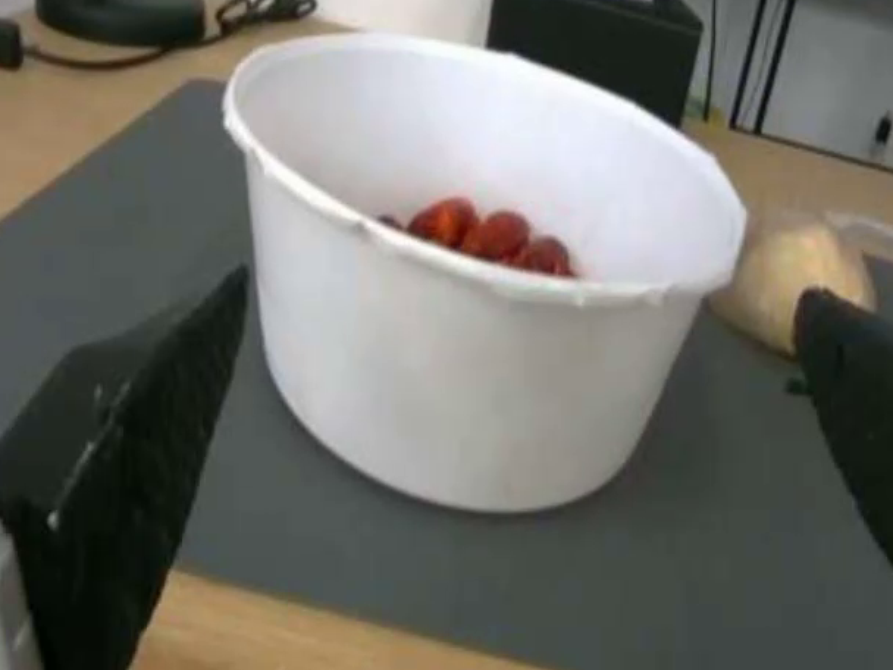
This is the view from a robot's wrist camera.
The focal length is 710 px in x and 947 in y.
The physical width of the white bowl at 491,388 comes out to 174 mm.
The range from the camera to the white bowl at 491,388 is 253 mm.
